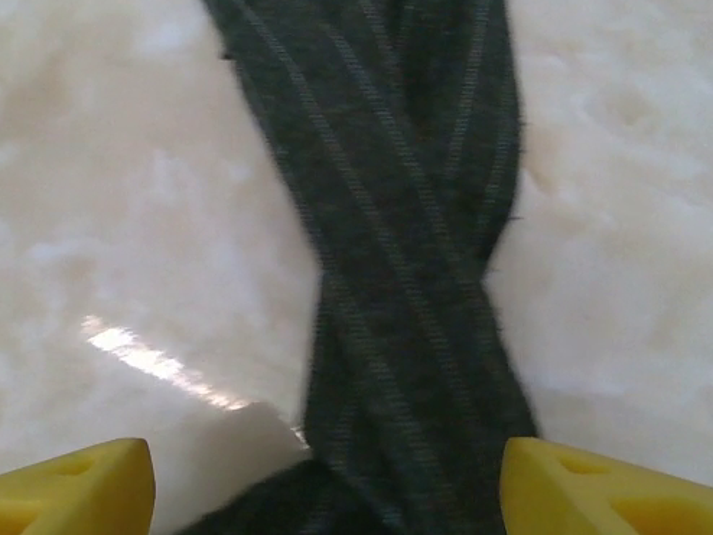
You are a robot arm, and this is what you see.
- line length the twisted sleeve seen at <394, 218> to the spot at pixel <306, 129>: 31 millimetres
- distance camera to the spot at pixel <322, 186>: 134 millimetres
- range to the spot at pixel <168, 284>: 140 millimetres
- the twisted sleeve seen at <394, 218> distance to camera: 131 millimetres
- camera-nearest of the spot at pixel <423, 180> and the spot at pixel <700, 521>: the spot at pixel <700, 521>
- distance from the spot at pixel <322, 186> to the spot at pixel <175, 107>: 49 millimetres
